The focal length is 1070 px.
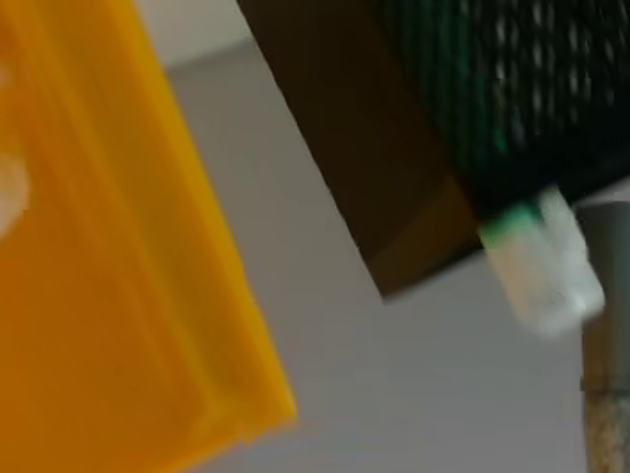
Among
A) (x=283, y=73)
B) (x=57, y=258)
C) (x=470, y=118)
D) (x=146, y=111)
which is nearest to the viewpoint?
(x=146, y=111)

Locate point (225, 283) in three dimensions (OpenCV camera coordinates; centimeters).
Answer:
(-1.1, 0.6, 13.1)

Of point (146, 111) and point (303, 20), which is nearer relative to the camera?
point (146, 111)

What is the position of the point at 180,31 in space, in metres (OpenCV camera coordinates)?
(-0.044, -0.067, 0.350)

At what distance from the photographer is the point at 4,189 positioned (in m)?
0.26

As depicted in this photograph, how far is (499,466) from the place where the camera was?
14.95 inches

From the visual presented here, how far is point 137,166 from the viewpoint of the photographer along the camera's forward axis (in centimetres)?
12.9

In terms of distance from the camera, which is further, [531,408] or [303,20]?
[531,408]

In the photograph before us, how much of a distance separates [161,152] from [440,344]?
273 millimetres

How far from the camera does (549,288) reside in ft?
0.51

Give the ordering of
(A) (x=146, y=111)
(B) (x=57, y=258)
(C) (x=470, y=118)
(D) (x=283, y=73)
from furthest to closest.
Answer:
(B) (x=57, y=258), (D) (x=283, y=73), (C) (x=470, y=118), (A) (x=146, y=111)

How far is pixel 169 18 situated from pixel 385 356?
13.9 centimetres

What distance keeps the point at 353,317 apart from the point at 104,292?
0.330 ft

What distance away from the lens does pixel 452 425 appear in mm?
381

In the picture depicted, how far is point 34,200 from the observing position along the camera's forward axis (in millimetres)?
298

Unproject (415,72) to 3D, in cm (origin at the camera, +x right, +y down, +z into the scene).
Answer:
(1.5, -2.5, 16.2)

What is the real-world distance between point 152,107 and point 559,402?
29.4 cm

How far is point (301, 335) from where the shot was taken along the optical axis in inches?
14.89

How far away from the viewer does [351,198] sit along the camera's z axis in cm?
21.5

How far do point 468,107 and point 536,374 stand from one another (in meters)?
0.25

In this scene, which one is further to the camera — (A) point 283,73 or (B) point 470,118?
(A) point 283,73

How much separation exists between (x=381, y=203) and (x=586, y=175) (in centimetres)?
4.7

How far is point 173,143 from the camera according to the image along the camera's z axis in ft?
0.41
